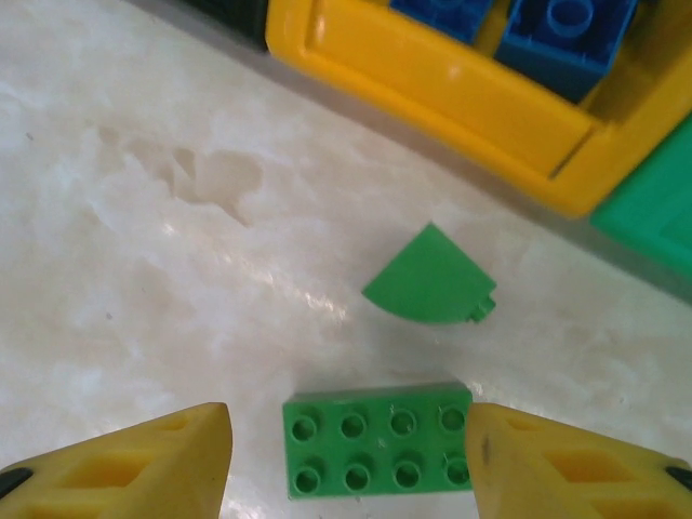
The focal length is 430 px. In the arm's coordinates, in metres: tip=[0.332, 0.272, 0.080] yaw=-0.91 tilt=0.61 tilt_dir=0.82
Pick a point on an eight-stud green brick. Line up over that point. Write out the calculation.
Eight-stud green brick: at (378, 441)
Where the gripper would land: (363, 392)
Gap right in the image ≈ 0.006 m
Gap up in the image ≈ -0.016 m
Image right, in the arm's axes = (cos(yaw), sin(yaw)) = (cos(-0.91), sin(-0.91)) = (0.614, -0.790)
Image up, in the arm's axes = (-sin(yaw), cos(yaw)) = (0.790, 0.614)
Move = gap right × image right + gap up × image up = 0.006 × (0.614, -0.790) + (-0.016) × (0.790, 0.614) = (-0.009, -0.015) m
Target = tip + move = (0.332, 0.272) + (-0.009, -0.015) = (0.323, 0.257) m
Length of the move = √((-0.009)² + (-0.015)²) = 0.017 m
Lined up already (within 0.02 m)? 0.017 < 0.02, so yes
